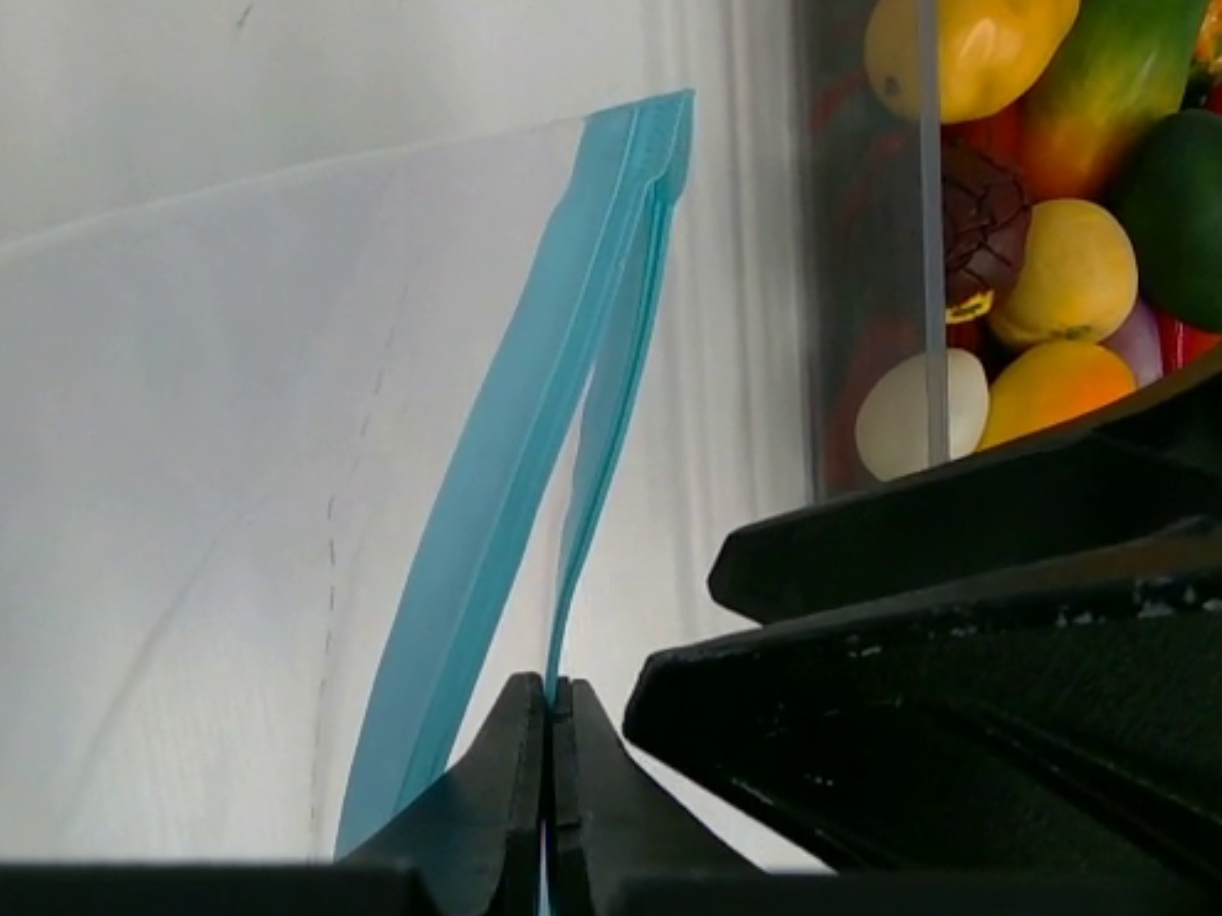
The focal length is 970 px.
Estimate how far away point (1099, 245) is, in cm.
39.3
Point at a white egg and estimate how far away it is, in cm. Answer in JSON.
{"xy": [892, 423], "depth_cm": 37.7}
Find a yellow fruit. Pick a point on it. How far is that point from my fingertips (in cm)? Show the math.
Where the fingertips would meet: pixel (556, 704), depth ≈ 14.9 cm
Yellow fruit: pixel (1072, 292), depth ≈ 39.5 cm
Ahead = object depth - fingertip depth = 39.5 - 14.9 = 24.6 cm
Right of the fingertips ≈ 21.0 cm
Down from the fingertips ≈ -13.8 cm
Straight-line distance = sqrt(ahead^2 + right^2 + down^2) = sqrt(24.6^2 + 21.0^2 + (-13.8)^2) = 35.2 cm
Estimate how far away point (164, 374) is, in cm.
28.3
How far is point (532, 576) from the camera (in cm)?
36.1
